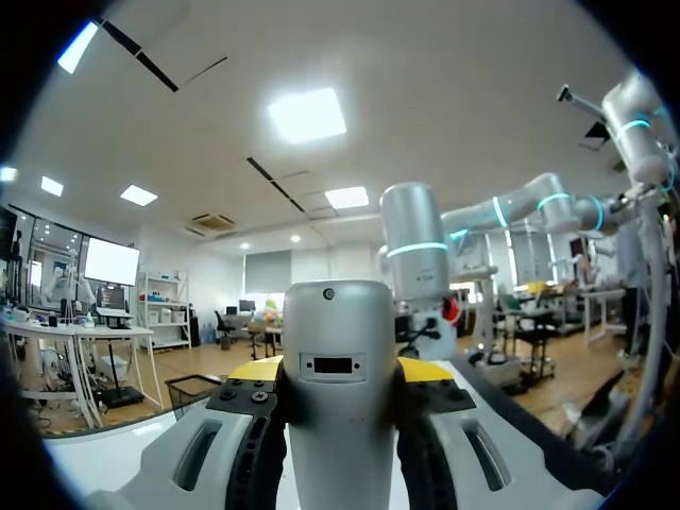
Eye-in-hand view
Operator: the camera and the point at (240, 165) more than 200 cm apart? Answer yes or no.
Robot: yes
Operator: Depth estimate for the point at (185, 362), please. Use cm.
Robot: Close to 266.1 cm.
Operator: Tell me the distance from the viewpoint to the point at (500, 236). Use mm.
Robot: Somewhere near 4080 mm.
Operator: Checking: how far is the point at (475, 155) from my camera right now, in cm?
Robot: Roughly 232.3 cm from the viewpoint.
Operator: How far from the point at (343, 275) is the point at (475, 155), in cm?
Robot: Roughly 368.1 cm.
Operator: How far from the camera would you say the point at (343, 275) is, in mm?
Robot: Approximately 5109 mm.
